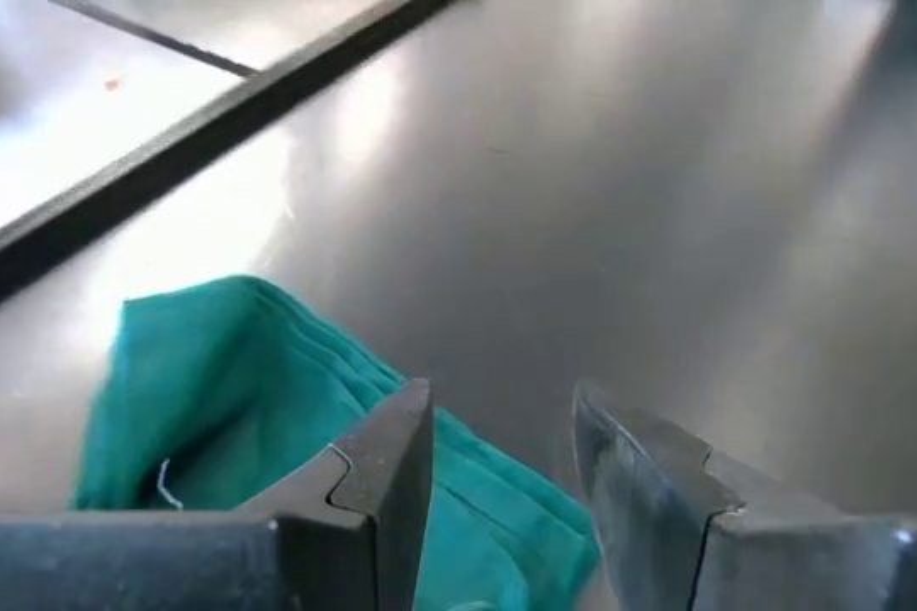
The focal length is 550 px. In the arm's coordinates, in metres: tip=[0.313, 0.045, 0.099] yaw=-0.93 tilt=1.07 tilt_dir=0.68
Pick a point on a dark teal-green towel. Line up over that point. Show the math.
Dark teal-green towel: at (235, 399)
Going straight down, the gripper lands at: (512, 566)
Gap right in the picture ≈ -0.110 m
Gap up in the picture ≈ 0.065 m
Picture right, in the arm's axes = (cos(yaw), sin(yaw)) = (cos(-0.93), sin(-0.93)) = (0.598, -0.802)
Picture up, in the arm's axes = (-sin(yaw), cos(yaw)) = (0.802, 0.598)
Move = gap right × picture right + gap up × picture up = -0.110 × (0.598, -0.802) + 0.065 × (0.802, 0.598) = (-0.014, 0.127) m
Target = tip + move = (0.313, 0.045) + (-0.014, 0.127) = (0.299, 0.172) m
Distance to move = √((-0.014)² + 0.127²) = 0.128 m
Lined up before moving (within 0.02 m)? 0.128 ≥ 0.02, so no
